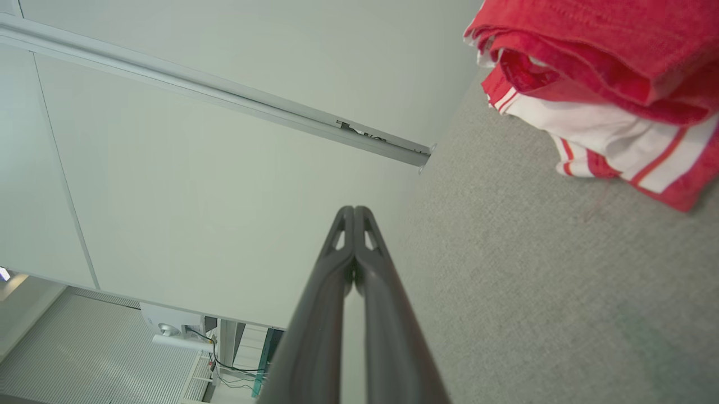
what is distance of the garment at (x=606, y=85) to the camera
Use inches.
approximately 4.1 inches
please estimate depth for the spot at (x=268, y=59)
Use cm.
approximately 61.1 centimeters
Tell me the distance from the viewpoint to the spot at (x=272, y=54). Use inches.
approximately 23.8 inches
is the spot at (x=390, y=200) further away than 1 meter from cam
no
